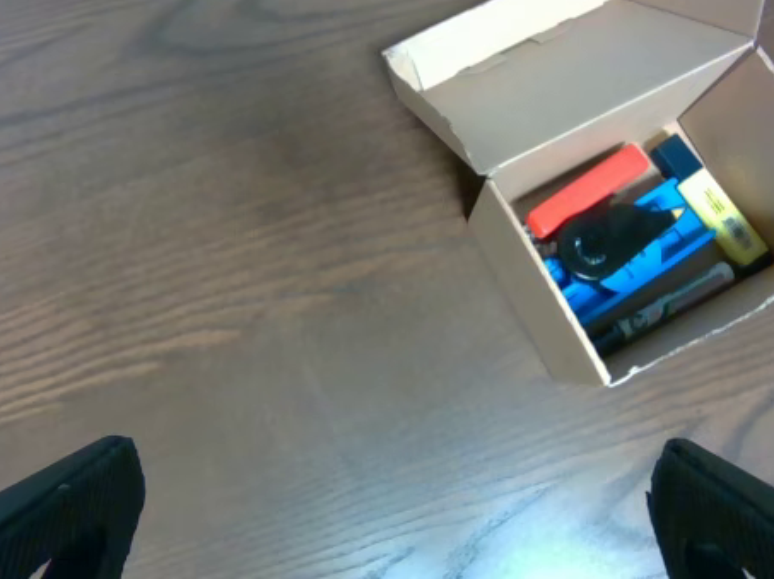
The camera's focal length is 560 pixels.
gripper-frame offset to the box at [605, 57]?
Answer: right: 5.7 inches, up: 1.5 inches, forward: 13.0 inches
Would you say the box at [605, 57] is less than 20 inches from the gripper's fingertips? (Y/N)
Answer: Y
